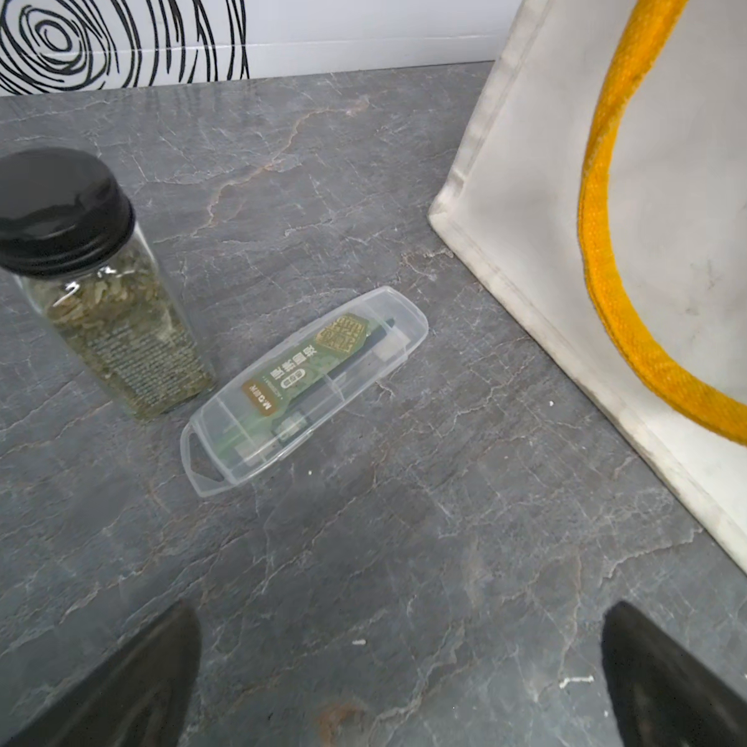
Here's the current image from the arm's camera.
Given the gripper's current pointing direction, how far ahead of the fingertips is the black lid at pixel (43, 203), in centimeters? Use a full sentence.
For the fingertips to be even with the black lid at pixel (43, 203), the arm must advance 7.2 cm.
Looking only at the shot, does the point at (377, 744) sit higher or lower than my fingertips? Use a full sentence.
In the shot, the point at (377, 744) appears lower than the fingertips.
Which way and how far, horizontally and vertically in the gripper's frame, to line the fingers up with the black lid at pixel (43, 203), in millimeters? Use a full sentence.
The in-plane displacement from the gripper axis to the black lid at pixel (43, 203) amounts to 108 mm left and 75 mm up.
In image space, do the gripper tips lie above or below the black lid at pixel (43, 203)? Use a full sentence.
The gripper tips appear below the black lid at pixel (43, 203) in the photo.
